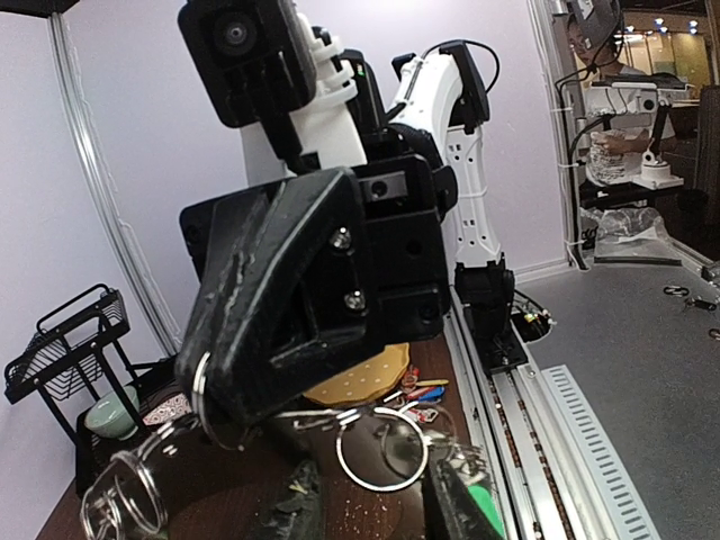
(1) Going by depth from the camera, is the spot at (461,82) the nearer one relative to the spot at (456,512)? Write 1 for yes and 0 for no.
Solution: 0
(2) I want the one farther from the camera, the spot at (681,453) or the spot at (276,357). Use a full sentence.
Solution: For the spot at (681,453) versus the spot at (276,357), the deeper object is the spot at (681,453).
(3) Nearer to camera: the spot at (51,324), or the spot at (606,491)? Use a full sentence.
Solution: Between the spot at (51,324) and the spot at (606,491), the one closer to the camera is the spot at (606,491).
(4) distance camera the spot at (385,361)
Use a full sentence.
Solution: In camera coordinates, the spot at (385,361) has a depth of 61.5 cm.
